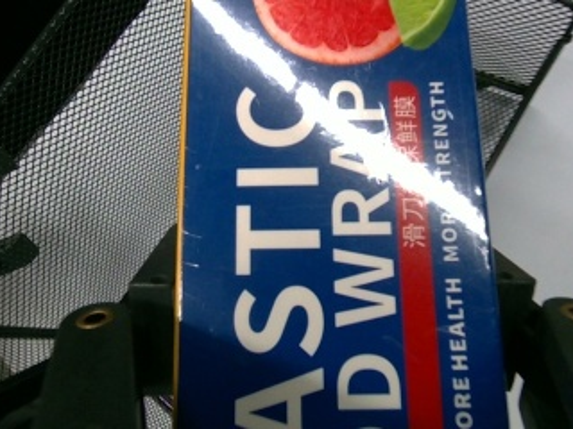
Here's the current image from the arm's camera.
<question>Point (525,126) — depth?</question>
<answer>Approx. 25.1 cm</answer>
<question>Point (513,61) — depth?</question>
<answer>Approx. 23.0 cm</answer>
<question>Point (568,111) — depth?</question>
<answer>Approx. 24.7 cm</answer>
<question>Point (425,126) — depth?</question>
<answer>Approx. 7.1 cm</answer>
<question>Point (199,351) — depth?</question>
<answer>Approx. 6.6 cm</answer>
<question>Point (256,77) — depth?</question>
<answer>Approx. 7.4 cm</answer>
